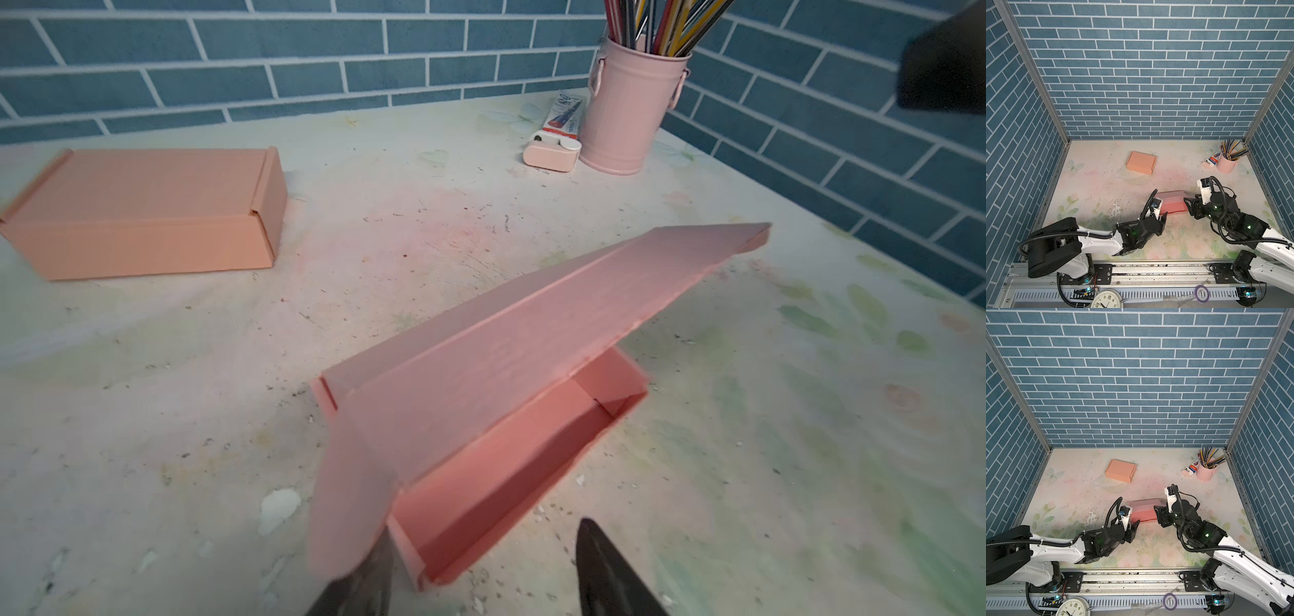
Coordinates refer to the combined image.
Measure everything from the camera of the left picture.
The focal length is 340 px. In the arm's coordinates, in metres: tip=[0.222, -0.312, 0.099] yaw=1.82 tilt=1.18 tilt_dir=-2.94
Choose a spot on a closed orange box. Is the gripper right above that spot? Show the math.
Closed orange box: at (144, 213)
Going straight down, the gripper lands at: (451, 587)
Error right in the image ≈ -0.228 m
Error up in the image ≈ 0.199 m
Image right, in the arm's axes = (cos(yaw), sin(yaw)) = (cos(1.82), sin(1.82)) = (-0.247, 0.969)
Image up, in the arm's axes = (-sin(yaw), cos(yaw)) = (-0.969, -0.247)
Move = error right × image right + error up × image up = -0.228 × (-0.247, 0.969) + 0.199 × (-0.969, -0.247) = (-0.137, -0.270) m
Target = tip + move = (0.222, -0.312) + (-0.137, -0.270) = (0.085, -0.582) m
Distance to move = √((-0.137)² + (-0.270)²) = 0.303 m
Lined up (within 0.02 m)? 0.303 ≥ 0.02, so no
